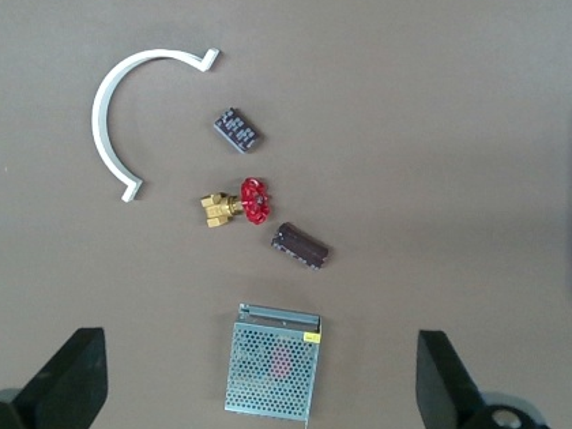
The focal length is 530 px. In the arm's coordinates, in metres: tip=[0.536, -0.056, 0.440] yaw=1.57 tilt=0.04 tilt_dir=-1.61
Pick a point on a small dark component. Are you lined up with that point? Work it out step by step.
Small dark component: pixel (288, 241)
Going straight down, the gripper lands at: (299, 179)
Offset right in the image ≈ -0.014 m
Offset up in the image ≈ -0.068 m
Image right, in the arm's axes = (cos(yaw), sin(yaw)) = (cos(1.57), sin(1.57)) = (0.001, 1.000)
Image up, in the arm's axes = (-sin(yaw), cos(yaw)) = (-1.000, 0.001)
Move = offset right · image right + offset up · image up = -0.014 · (0.001, 1.000) + (-0.068) · (-1.000, 0.001) = (0.068, -0.014) m
New position = tip + move = (0.536, -0.056) + (0.068, -0.014) = (0.604, -0.070) m
Distance to move = √(0.068² + (-0.014)²) = 0.069 m
Lined up (within 0.02 m)? 0.069 ≥ 0.02, so no
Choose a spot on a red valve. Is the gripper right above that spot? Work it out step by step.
Red valve: pixel (255, 200)
Going straight down, the gripper lands at: (299, 179)
Offset right in the image ≈ -0.047 m
Offset up in the image ≈ -0.017 m
Image right, in the arm's axes = (cos(yaw), sin(yaw)) = (cos(1.57), sin(1.57)) = (0.001, 1.000)
Image up, in the arm's axes = (-sin(yaw), cos(yaw)) = (-1.000, 0.001)
Move = offset right · image right + offset up · image up = -0.047 · (0.001, 1.000) + (-0.017) · (-1.000, 0.001) = (0.017, -0.047) m
New position = tip + move = (0.536, -0.056) + (0.017, -0.047) = (0.553, -0.103) m
Distance to move = √(0.017² + (-0.047)²) = 0.050 m
Lined up (within 0.02 m)? 0.050 ≥ 0.02, so no
